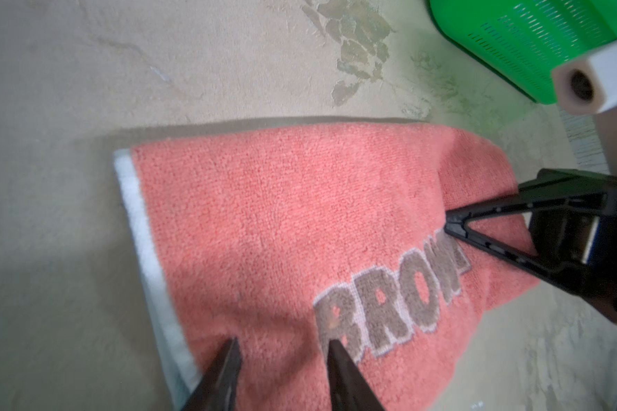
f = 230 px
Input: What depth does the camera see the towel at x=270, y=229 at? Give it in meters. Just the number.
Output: 0.110
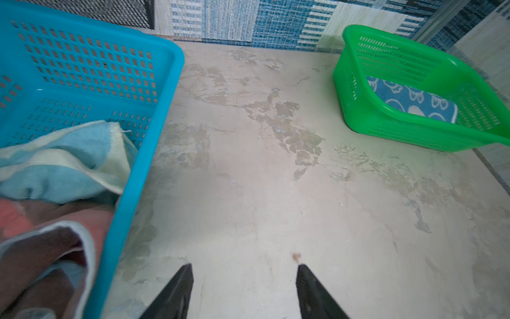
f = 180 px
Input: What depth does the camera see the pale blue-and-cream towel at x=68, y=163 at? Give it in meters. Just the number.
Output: 0.191
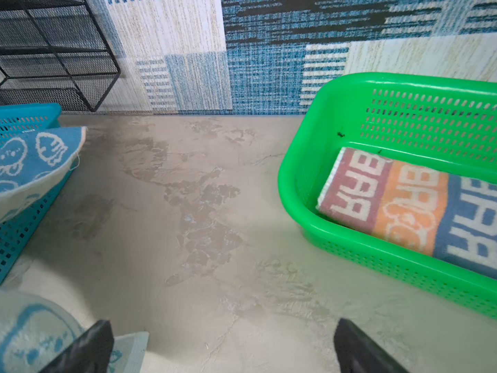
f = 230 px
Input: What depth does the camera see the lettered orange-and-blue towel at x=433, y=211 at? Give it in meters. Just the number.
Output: 0.273
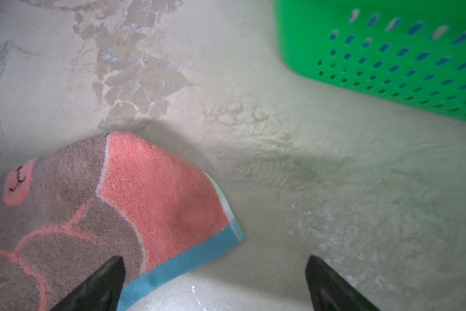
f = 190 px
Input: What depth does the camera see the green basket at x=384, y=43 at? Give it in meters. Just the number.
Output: 0.083
